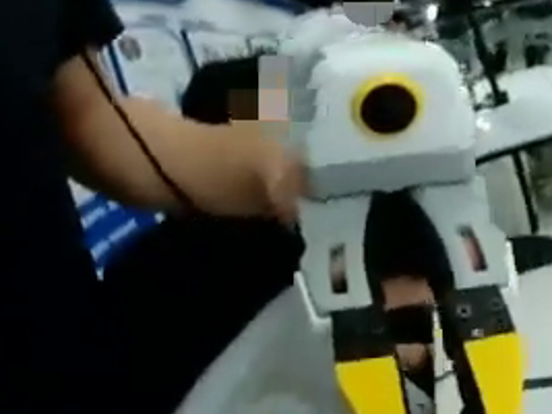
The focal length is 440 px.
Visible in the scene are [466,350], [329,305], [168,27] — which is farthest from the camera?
[168,27]

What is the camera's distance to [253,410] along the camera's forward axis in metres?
0.279

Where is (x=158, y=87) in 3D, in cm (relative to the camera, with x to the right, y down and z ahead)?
(-60.6, -57.4, 203.9)

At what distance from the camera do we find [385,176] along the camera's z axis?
0.179 metres

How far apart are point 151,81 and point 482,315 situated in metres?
2.091

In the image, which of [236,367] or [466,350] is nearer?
[466,350]

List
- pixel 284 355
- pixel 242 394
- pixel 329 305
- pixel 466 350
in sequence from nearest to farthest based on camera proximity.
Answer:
pixel 466 350, pixel 329 305, pixel 242 394, pixel 284 355

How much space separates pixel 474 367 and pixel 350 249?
0.067 metres

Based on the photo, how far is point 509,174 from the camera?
153.7 cm

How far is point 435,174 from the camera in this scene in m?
0.177

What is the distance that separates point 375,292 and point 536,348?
28.4 cm

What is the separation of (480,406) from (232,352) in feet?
0.675

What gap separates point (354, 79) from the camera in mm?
160

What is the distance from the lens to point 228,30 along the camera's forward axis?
2.605 metres

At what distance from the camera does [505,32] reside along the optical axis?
4196mm

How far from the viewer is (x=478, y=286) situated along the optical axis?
153mm

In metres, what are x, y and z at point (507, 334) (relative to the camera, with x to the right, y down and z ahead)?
(0.084, 0.046, 0.139)

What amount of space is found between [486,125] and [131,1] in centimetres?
186.4

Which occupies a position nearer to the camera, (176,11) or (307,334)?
(307,334)

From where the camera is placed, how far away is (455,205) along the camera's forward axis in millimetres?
174

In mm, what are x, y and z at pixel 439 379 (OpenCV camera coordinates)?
(151, 165, 372)

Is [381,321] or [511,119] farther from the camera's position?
[511,119]

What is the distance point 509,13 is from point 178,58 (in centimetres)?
383.7
